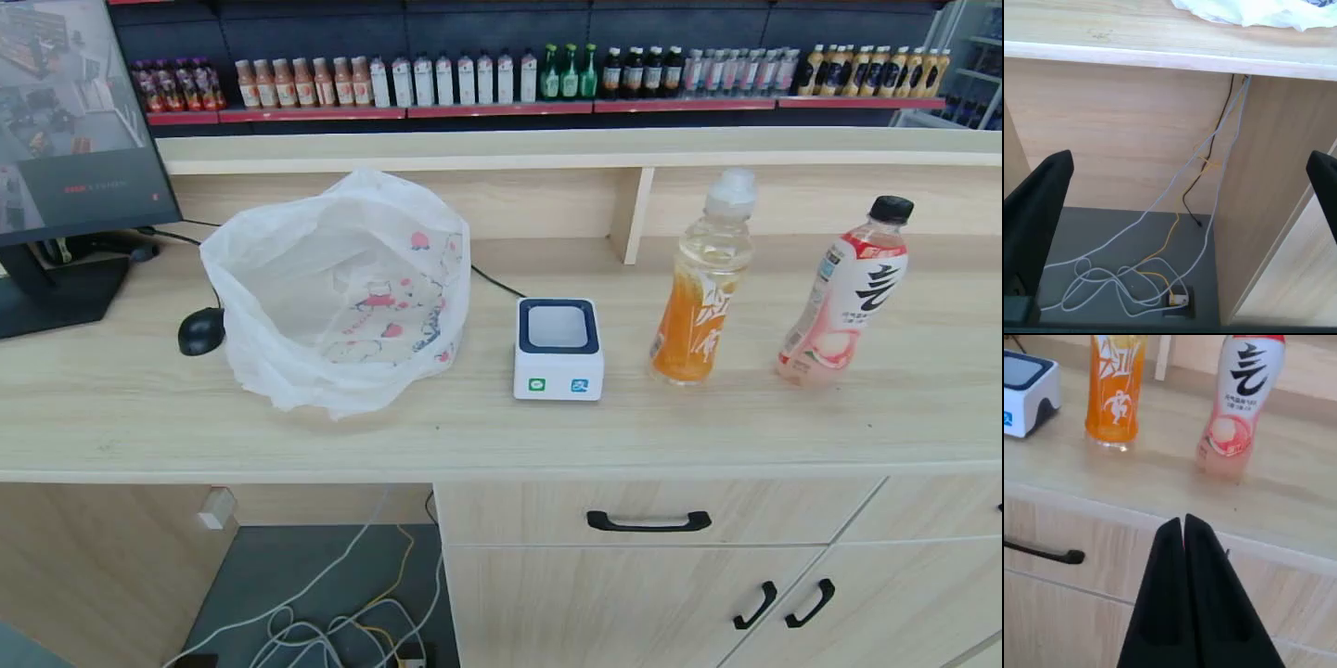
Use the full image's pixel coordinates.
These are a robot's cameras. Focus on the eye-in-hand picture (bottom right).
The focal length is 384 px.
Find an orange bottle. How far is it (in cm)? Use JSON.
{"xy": [1116, 388], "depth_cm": 44.1}
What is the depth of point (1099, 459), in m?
0.487
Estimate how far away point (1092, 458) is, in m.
0.488
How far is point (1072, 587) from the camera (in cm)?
47.9
